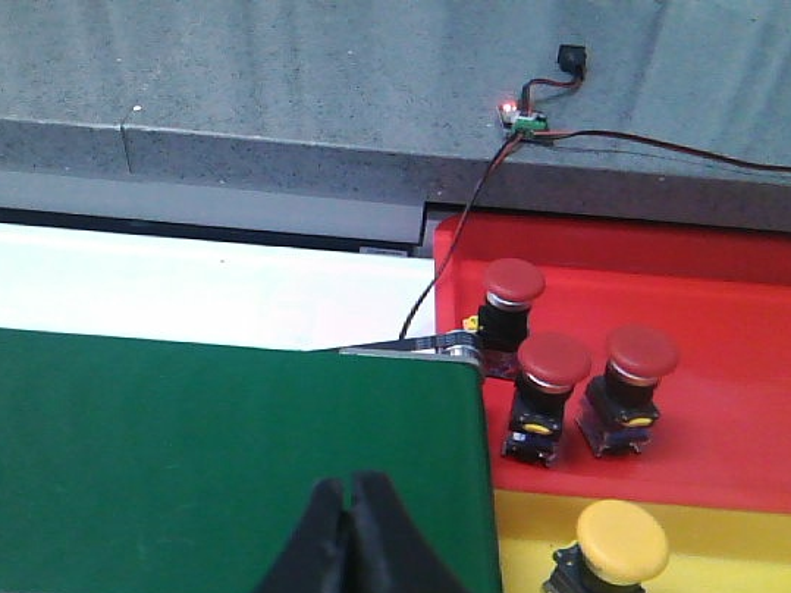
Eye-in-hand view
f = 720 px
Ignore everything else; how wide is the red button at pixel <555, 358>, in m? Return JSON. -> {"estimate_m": 0.04}
